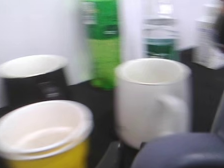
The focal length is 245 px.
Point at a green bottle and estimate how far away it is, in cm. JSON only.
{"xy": [101, 32], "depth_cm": 39.5}
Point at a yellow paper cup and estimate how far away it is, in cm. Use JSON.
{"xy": [46, 152], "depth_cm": 17.3}
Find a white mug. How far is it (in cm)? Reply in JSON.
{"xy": [153, 99], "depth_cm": 25.7}
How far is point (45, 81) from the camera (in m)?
0.29
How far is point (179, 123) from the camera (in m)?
0.25
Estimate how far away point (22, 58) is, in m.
0.35
